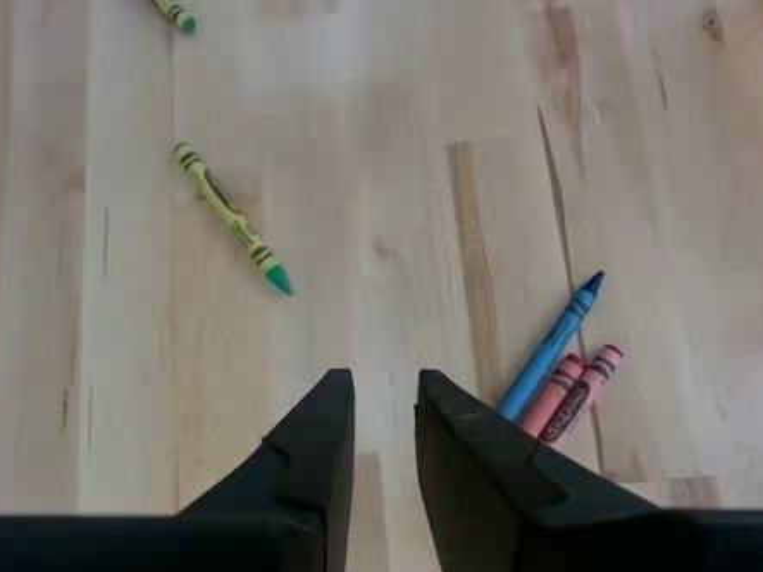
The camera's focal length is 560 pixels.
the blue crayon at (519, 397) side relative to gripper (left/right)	Right.
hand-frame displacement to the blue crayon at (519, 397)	Right: 6 cm / down: 6 cm / forward: 10 cm.
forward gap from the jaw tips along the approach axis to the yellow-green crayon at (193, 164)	18 cm.
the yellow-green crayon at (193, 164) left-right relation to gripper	Left.
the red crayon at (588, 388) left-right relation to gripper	Right.
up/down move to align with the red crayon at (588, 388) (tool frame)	Down: 5 cm.
